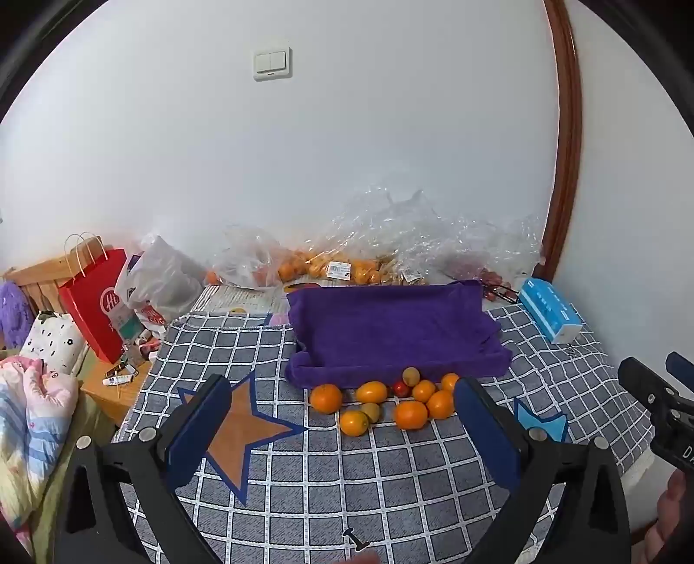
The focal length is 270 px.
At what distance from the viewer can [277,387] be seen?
353 millimetres

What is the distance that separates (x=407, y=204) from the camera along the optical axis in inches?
23.61

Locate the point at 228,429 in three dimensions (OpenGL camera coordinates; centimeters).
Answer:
(-14.8, -16.7, -29.5)

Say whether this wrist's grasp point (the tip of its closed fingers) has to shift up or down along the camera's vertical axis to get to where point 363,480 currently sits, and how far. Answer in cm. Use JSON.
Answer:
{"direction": "down", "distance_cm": 16.5}

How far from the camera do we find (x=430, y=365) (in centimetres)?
35.5

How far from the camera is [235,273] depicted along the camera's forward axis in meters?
0.519

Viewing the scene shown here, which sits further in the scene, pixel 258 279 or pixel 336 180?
pixel 336 180

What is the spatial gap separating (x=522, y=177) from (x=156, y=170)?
993mm

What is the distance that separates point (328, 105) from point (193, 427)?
2.059ft

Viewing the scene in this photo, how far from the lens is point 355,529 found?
0.658 ft

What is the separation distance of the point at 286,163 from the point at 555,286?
85.0cm

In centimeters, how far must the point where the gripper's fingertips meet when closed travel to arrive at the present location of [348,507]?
20.6

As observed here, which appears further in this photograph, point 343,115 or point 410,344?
point 343,115

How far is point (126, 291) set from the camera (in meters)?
0.491

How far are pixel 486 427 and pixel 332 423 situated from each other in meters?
0.271

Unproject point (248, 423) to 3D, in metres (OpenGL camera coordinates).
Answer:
(-0.123, -0.159, -0.307)

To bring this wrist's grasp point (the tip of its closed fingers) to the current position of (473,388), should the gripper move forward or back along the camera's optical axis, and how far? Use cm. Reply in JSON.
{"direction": "back", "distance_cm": 3.8}

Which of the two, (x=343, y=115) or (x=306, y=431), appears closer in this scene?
(x=306, y=431)

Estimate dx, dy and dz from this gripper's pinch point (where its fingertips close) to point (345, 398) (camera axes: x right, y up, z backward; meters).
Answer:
(0.005, -0.098, -0.218)

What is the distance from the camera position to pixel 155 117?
1.432 feet

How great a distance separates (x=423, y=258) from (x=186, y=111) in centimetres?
68.3

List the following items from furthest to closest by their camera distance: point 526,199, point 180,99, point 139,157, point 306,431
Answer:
point 526,199, point 139,157, point 180,99, point 306,431

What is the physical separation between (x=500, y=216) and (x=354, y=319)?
514 mm

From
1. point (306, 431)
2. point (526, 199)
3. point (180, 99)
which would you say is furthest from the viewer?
point (526, 199)

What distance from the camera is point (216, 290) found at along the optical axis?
0.572 m

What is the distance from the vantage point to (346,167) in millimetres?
562

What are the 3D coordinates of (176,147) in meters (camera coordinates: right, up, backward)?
(-0.423, 0.392, -0.496)
